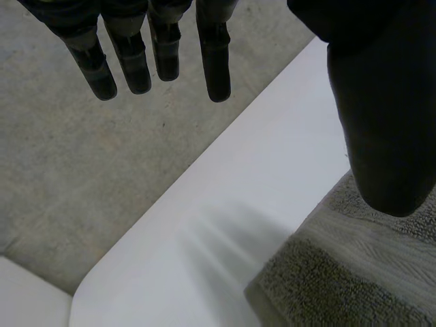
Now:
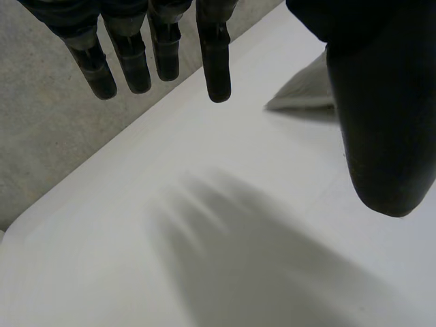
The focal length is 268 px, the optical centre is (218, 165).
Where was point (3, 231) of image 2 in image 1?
[71, 295]
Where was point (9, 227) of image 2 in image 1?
[77, 288]
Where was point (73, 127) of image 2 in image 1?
[136, 172]
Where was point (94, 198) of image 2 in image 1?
[174, 259]
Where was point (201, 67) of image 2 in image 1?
[264, 90]
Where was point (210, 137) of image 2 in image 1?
[319, 175]
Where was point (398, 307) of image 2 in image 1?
out of view
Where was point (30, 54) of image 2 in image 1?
[90, 100]
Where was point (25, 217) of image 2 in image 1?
[92, 278]
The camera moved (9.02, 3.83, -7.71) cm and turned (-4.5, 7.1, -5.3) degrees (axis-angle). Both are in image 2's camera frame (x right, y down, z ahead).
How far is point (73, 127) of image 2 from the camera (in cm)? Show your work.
Same point in image 1: (136, 172)
Lens distortion: small
Corrected for the turn = (136, 172) rotated by (4.5, -7.1, 5.3) degrees = (99, 141)
Parallax in x = 99 - 73 = 26 px
Pixels from centre = 99 - 218 = -119 px
Depth = (focal length * move right - pixels from centre * move ahead) / parallax = (268 * 9.02 - (-119) * (-7.71)) / 26 = (2417.36 - 917.49) / 26 = 1499.87 / 26 = 57.7 cm
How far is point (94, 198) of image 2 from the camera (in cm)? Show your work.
Same point in image 1: (174, 259)
Lens distortion: small
Corrected for the turn = (174, 259) rotated by (4.5, -7.1, 5.3) degrees = (133, 232)
Parallax in x = 133 - 94 = 39 px
Pixels from centre = 133 - 218 = -85 px
Depth = (focal length * move right - pixels from centre * move ahead) / parallax = (268 * 9.02 - (-85) * (-7.71)) / 39 = (2417.36 - 655.35) / 39 = 1762.01 / 39 = 45.2 cm
